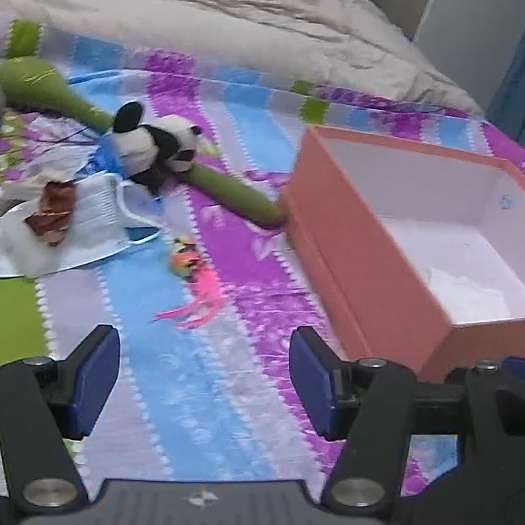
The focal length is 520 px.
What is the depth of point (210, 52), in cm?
81.8
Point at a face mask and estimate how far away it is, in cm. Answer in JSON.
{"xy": [95, 224], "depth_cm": 47.7}
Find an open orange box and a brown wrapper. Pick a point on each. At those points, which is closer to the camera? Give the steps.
Open orange box: pixel (450, 231), depth ≈ 67.7 cm
Brown wrapper: pixel (57, 210), depth ≈ 45.5 cm
Compare the depths: 45.5 < 67.7
Closer: brown wrapper
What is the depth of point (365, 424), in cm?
7.6
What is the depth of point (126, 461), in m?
0.318
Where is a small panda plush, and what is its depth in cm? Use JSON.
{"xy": [155, 144], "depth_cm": 55.9}
